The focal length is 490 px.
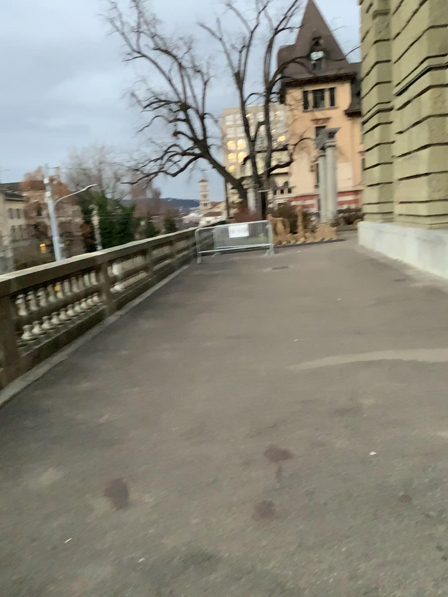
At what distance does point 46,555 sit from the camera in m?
2.37

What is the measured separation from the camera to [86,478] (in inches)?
119

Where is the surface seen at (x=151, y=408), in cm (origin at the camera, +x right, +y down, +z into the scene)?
(-58, 95, 405)

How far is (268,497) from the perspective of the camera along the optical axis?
8.46 feet

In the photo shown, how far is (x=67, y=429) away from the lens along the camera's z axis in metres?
3.84

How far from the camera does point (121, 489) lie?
2844mm

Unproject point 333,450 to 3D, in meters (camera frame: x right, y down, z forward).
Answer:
(0.67, 0.95, 2.97)

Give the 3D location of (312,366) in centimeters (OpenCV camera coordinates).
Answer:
(83, 68, 454)

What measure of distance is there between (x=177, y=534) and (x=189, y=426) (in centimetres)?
122

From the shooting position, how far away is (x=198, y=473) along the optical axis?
9.52ft

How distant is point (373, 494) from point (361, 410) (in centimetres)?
104

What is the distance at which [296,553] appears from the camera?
213 centimetres

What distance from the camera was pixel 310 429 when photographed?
329 centimetres

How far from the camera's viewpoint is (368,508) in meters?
2.38

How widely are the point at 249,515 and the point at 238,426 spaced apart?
1.05 meters

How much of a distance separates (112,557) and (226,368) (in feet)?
8.53
